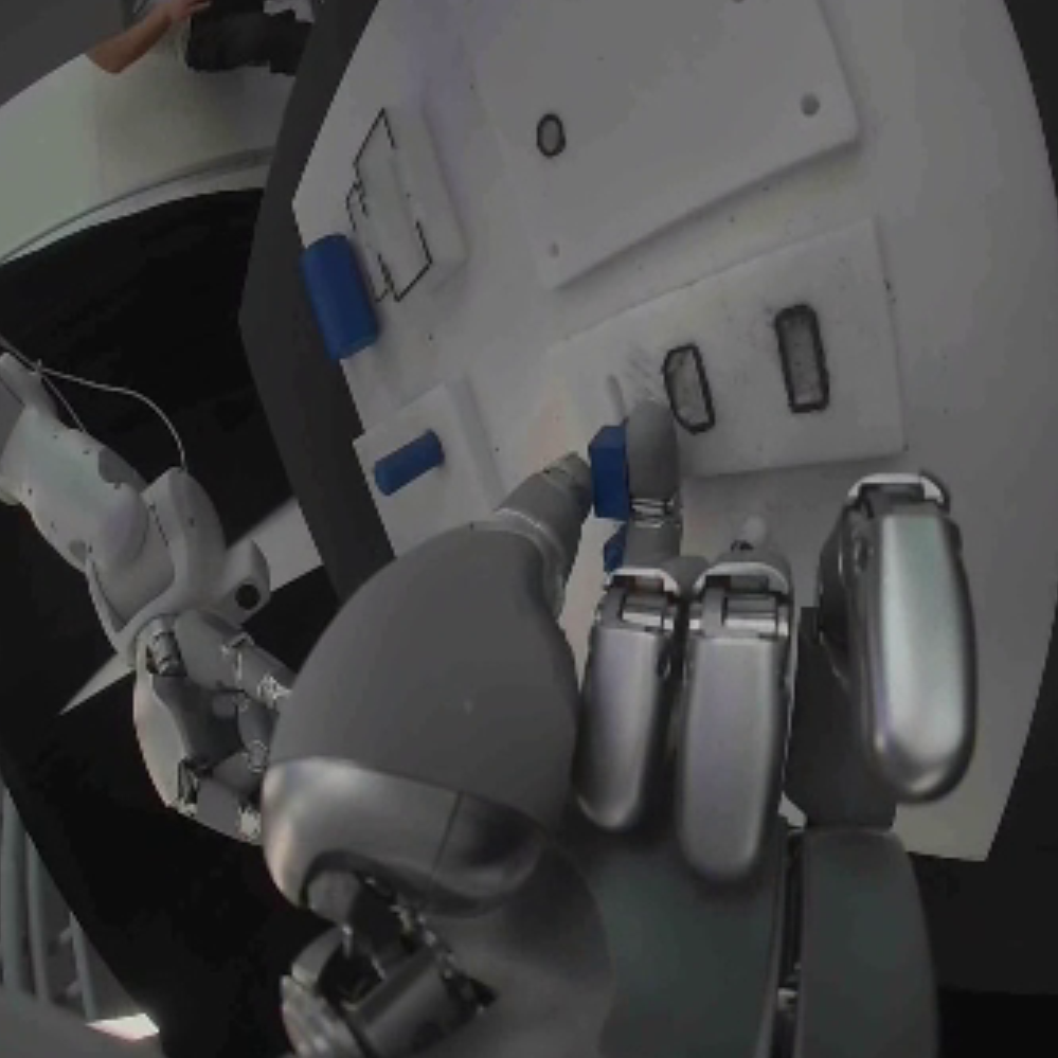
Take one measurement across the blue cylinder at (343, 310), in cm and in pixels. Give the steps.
True size ≈ 5.8 cm
Edges: (319, 243), (358, 350)
Apparent size = √((358 − 319)² + (350 − 243)²) = 114 px
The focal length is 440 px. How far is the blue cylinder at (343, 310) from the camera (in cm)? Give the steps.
Distance from the camera = focal length × true size / apparent size = 440 × 5.8 / 114 = 22.4 cm
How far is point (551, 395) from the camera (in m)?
0.18
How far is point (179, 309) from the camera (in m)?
1.06
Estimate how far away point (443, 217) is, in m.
0.17
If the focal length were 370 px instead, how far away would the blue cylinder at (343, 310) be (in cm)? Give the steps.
Distance from the camera = focal length × true size / apparent size = 370 × 5.8 / 114 = 18.8 cm
